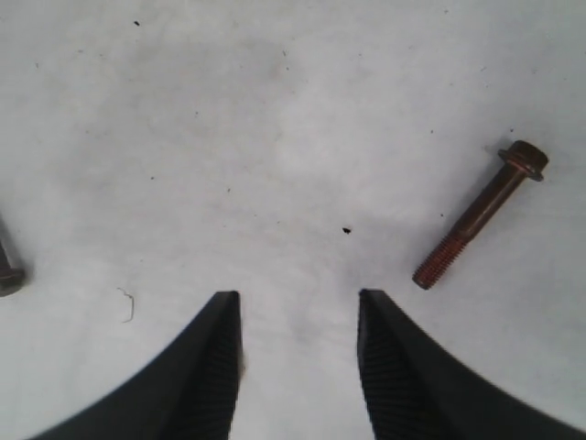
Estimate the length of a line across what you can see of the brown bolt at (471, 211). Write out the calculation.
Physical span ≈ 6.5 cm
Opposite edges: (424, 258), (537, 148)
Span in pixels = √((537 − 424)² + (258 − 148)²) = 158 px
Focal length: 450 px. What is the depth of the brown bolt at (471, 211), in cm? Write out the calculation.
Distance = focal length × physical span / span in pixels = 450 × 6.5 / 158 = 18.5 cm
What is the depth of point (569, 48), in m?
0.20
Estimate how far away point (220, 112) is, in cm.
23.0
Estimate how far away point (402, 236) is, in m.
0.21
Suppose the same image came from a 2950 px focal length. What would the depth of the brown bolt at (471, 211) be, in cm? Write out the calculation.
Distance = focal length × physical span / span in pixels = 2950 × 6.5 / 158 = 121.4 cm
